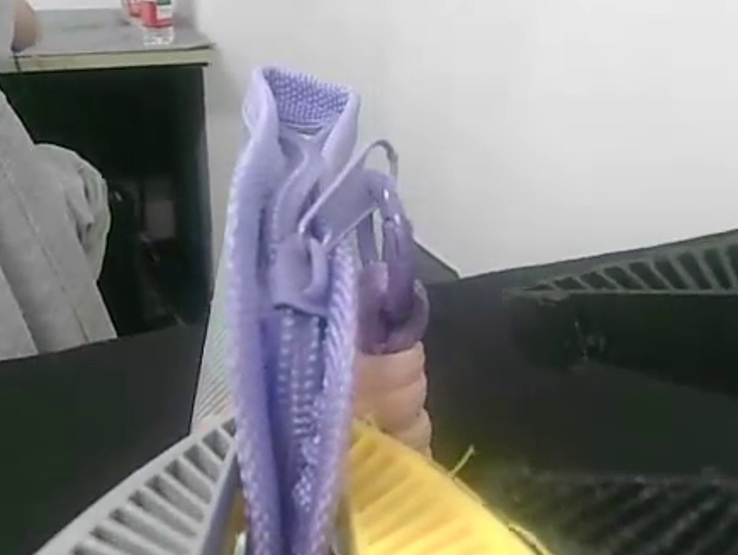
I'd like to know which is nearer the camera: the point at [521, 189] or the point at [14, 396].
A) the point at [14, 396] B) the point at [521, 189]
A
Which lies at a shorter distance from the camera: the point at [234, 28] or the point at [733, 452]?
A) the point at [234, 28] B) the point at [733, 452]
B
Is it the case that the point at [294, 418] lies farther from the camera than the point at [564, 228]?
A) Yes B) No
B
